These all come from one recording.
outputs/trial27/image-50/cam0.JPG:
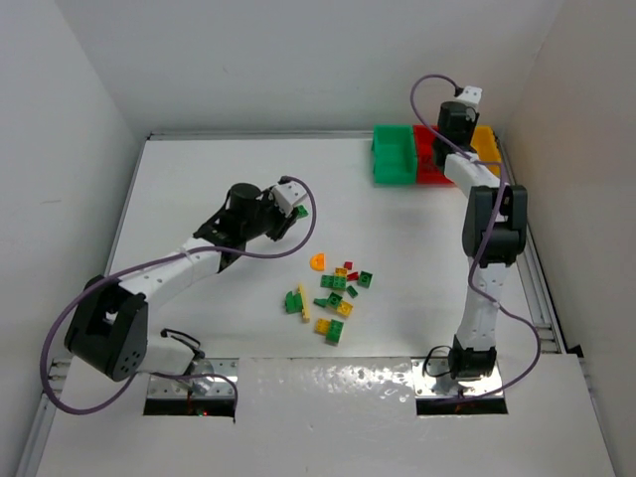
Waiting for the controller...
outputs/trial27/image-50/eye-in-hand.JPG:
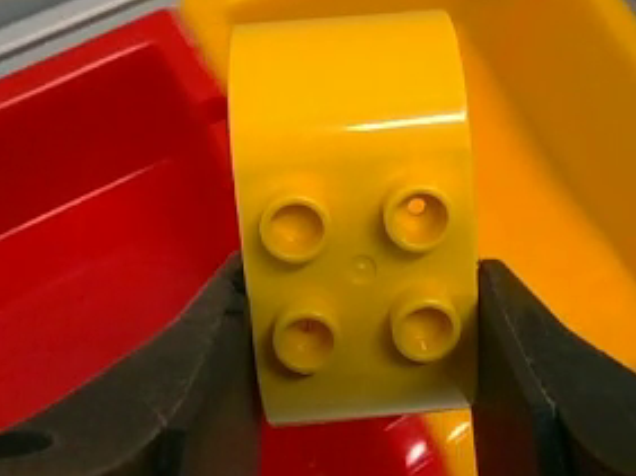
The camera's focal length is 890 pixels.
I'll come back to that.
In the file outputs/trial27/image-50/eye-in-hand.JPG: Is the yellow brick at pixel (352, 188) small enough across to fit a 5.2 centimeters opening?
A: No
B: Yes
B

